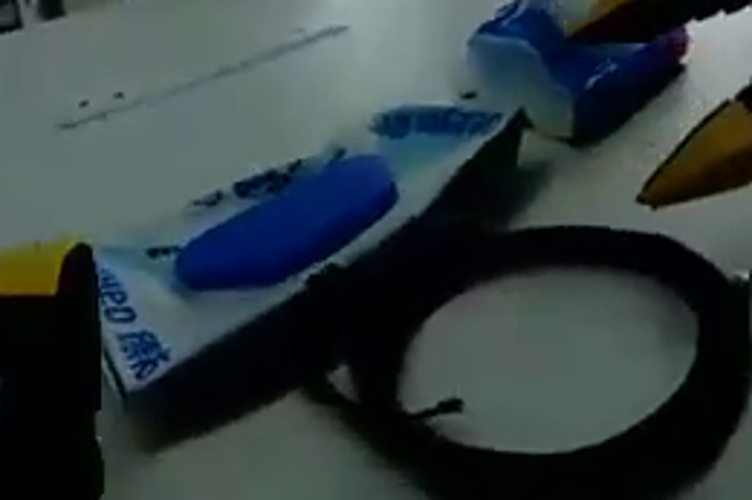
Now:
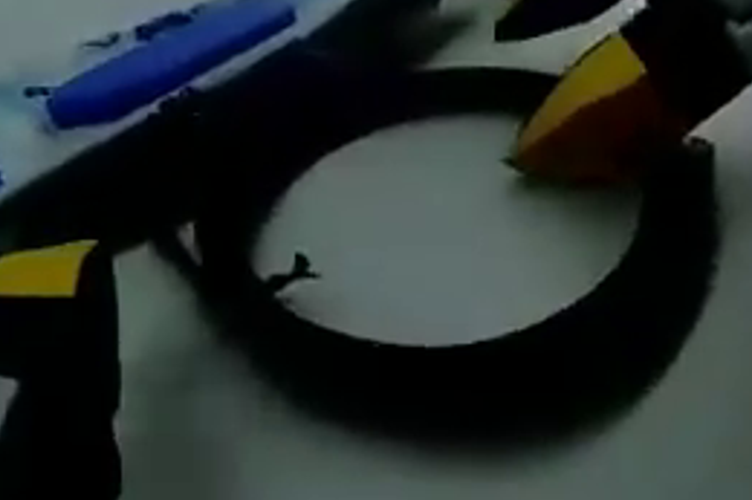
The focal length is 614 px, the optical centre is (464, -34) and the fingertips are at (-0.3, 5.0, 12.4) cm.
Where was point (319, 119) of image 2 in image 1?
[435, 280]
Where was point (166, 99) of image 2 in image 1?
[310, 274]
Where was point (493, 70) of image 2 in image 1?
[568, 228]
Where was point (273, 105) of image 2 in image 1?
[400, 272]
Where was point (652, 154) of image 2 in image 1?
[709, 295]
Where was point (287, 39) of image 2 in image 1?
[404, 216]
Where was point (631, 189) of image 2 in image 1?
[691, 320]
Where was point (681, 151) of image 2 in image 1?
[727, 286]
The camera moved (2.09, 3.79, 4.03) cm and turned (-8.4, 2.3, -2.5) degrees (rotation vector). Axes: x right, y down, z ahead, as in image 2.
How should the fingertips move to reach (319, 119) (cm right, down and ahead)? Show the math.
Same point in image 1: (435, 280)
Lens distortion: significant, but it mostly cancels in the depth
With the camera's turn undone = (435, 280) rotated by (8.4, -2.3, 2.5) degrees = (402, 172)
Disparity in x = 402 − 319 = 83 px
Pixels from centre = 402 − 464 = -62 px
Depth = (focal length × move right − pixels from centre × move ahead) / disparity = (614 × 2.09 − (-62) × 4.03) / 83 = (1283.26 − (-249.86)) / 83 = 1533.12 / 83 = 18.5 cm
Right of the camera ≈ -4.5 cm
Down from the camera ≈ 4.8 cm
Offset = (right, down, depth) − fingertips = (-4.5, 4.8, 18.5) − (-0.3, 5.0, 12.4) = (-4.2, -0.2, 6.1) cm
Between the fingers? no
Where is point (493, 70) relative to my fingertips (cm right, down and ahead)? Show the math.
Same point in image 1: (568, 228)
Lens distortion: too large to triangulate
Depth ≈ 19.7 cm
Right of the camera = (x − centre x) × depth / focal length = (493 − 464) × 19.7 / 614 = 0.9 cm
Down from the camera = (y − centre y) × depth / focal length = (70 − (-34)) × 19.7 / 614 = 3.3 cm
Offset = (right, down, depth) − fingertips = (0.9, 3.3, 19.7) − (-0.3, 5.0, 12.4) = (1.2, -1.7, 7.3) cm
Between the fingers? no
